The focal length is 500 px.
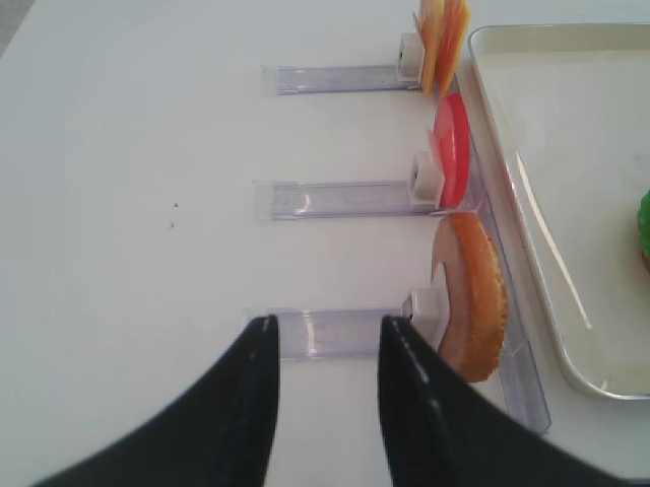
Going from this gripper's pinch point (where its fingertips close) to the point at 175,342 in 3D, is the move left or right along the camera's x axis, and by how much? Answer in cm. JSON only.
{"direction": "left", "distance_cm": 9.7}

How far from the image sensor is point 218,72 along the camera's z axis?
47.8 cm

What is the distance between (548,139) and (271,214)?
22.6cm

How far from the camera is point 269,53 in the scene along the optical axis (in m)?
0.49

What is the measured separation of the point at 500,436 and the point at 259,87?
0.43 meters

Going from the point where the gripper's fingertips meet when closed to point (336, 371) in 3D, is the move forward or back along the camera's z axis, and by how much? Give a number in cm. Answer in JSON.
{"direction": "forward", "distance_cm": 17.8}

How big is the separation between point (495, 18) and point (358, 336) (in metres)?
0.36

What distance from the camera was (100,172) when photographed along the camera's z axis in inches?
16.18

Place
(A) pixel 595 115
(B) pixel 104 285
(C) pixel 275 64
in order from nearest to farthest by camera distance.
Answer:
(B) pixel 104 285 < (A) pixel 595 115 < (C) pixel 275 64

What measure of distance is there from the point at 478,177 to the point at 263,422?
31.4cm

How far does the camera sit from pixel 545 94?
42.7cm

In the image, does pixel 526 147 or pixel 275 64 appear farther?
pixel 275 64

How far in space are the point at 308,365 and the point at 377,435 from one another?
56mm

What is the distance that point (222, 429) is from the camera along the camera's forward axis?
70 millimetres

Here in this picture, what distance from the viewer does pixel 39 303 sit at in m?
0.34

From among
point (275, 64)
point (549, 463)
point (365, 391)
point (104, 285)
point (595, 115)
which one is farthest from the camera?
point (275, 64)

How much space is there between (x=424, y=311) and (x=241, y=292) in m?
0.12

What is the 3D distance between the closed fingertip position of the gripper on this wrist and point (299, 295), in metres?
0.21

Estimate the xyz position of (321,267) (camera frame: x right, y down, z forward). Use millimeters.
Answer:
(-3, 32, 342)

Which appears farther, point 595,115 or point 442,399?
point 595,115

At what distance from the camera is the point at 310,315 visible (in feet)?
1.06

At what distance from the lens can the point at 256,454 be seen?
0.09 m

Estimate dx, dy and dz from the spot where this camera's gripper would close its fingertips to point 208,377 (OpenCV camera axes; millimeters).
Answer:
(-21, -1, -35)

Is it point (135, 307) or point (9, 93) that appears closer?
point (135, 307)

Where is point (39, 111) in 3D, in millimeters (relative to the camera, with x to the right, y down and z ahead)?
(-265, -101, 463)

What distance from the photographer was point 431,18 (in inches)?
15.59

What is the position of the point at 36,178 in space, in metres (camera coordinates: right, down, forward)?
(-0.238, -0.035, 0.412)
